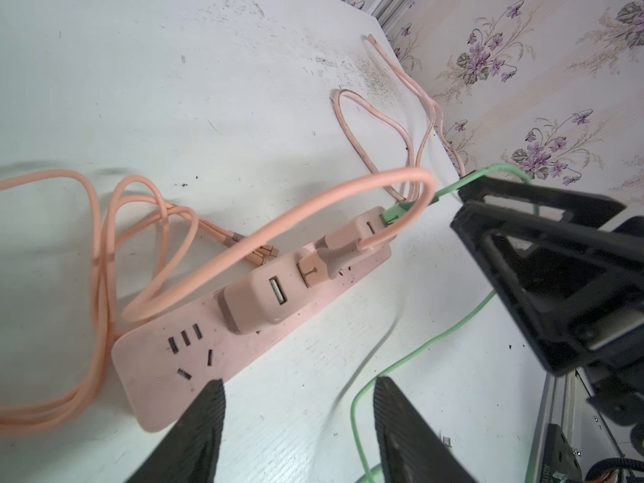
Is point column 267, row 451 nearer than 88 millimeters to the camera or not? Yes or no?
No.
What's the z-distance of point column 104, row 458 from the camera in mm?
120 millimeters.
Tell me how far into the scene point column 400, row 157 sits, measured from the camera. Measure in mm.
422 millimeters.
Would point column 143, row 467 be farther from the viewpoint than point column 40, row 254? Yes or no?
No.
